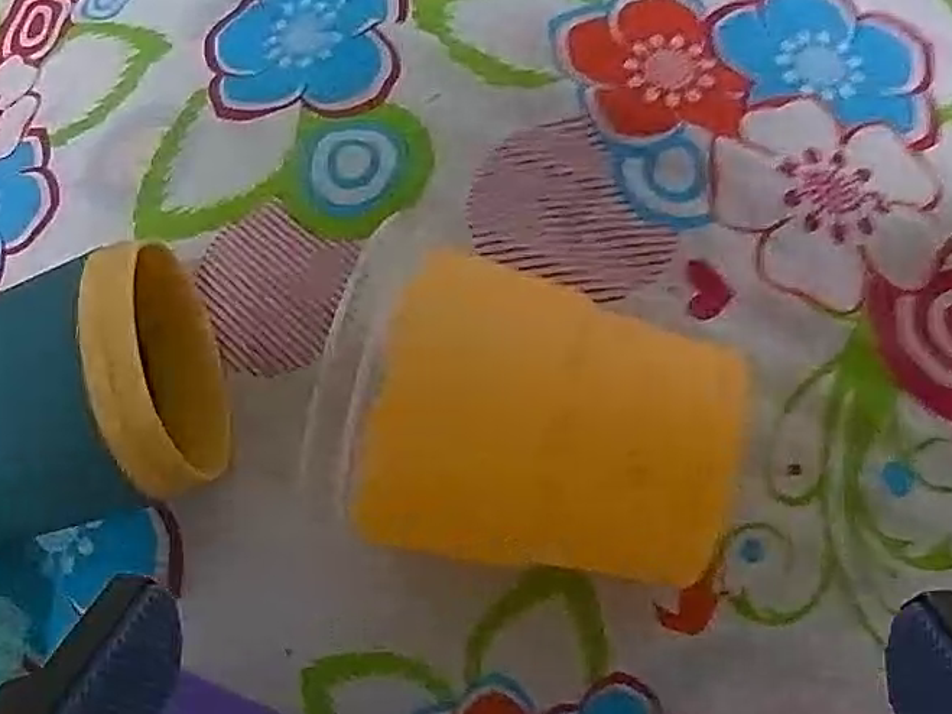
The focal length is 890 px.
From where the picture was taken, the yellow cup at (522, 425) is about 16.3 centimeters away.
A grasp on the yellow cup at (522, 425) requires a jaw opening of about 7.6 centimeters.
